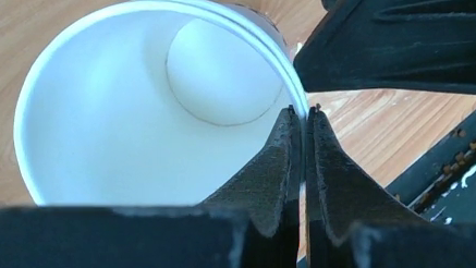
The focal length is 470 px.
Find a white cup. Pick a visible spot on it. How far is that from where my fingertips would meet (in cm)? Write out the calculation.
Where the fingertips would meet: pixel (304, 121), depth ≈ 14.9 cm
White cup: pixel (160, 85), depth ≈ 18.2 cm
Forward = object depth - fingertip depth = 18.2 - 14.9 = 3.3 cm
Right of the fingertips ≈ -5.6 cm
Down from the fingertips ≈ -1.0 cm
Distance = sqrt(forward^2 + right^2 + down^2) = sqrt(3.3^2 + (-5.6)^2 + (-1.0)^2) = 6.6 cm
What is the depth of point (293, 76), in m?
0.14
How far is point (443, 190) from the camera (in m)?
0.37
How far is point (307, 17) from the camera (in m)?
0.33
